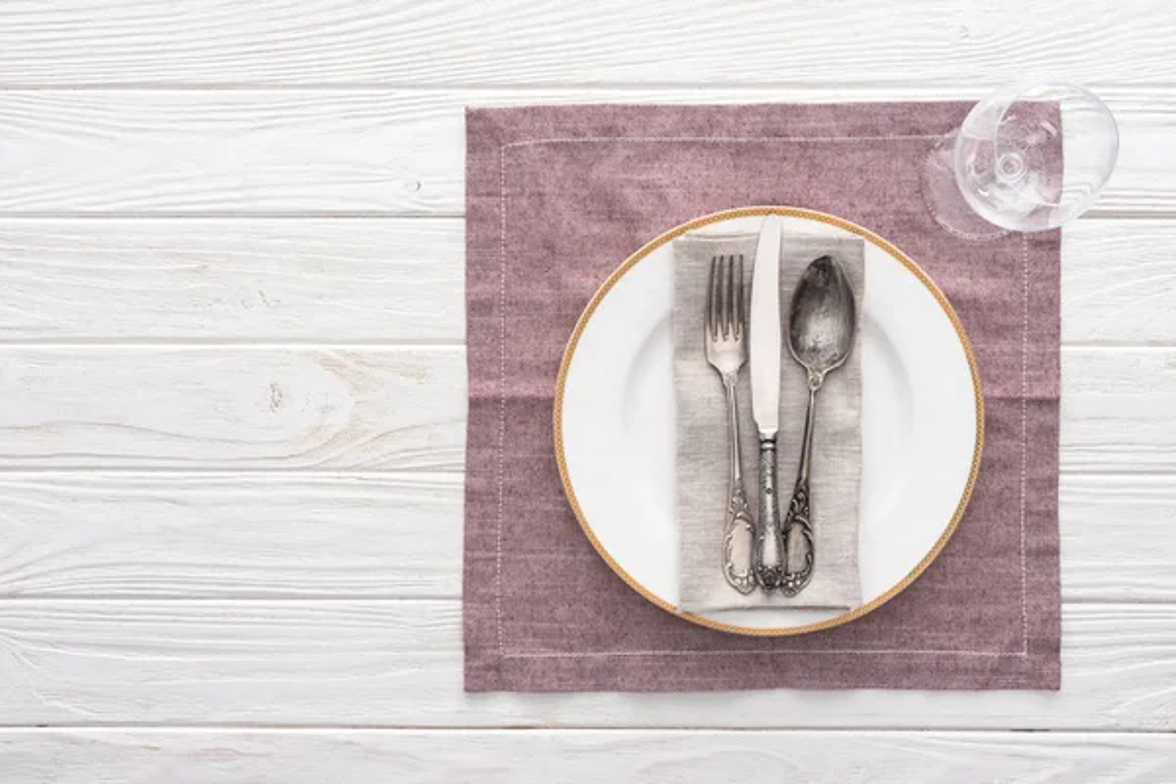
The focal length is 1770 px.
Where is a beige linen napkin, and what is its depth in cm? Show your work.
Location: (792, 408)
Endpoints: (753, 236), (773, 604)
Apparent size = √((773 - 753)² + (604 - 236)²) = 369 px
Physical size ≈ 23.2 cm
Depth = focal length · physical size / apparent size = 1770 · 23.2 / 369 = 111.3 cm
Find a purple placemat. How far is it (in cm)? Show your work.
Location: (536, 304)
Endpoints: (471, 157), (1059, 681)
Apparent size = √((1059 - 471)² + (681 - 157)²) = 788 px
Physical size ≈ 51.0 cm
Depth = focal length · physical size / apparent size = 1770 · 51.0 / 788 = 114.6 cm
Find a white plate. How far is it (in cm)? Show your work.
Location: (892, 424)
Endpoints: (555, 424), (982, 424)
Apparent size = 982 - 555 = 427 px
Physical size ≈ 26.9 cm
Depth = focal length · physical size / apparent size = 1770 · 26.9 / 427 = 111.5 cm
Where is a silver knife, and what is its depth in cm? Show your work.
Location: (767, 396)
Endpoints: (767, 220), (767, 588)
Apparent size = 588 - 220 = 368 px
Physical size ≈ 22.8 cm
Depth = focal length · physical size / apparent size = 1770 · 22.8 / 368 = 109.7 cm
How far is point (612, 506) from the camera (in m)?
1.121
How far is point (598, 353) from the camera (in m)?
1.116
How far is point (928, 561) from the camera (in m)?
1.112
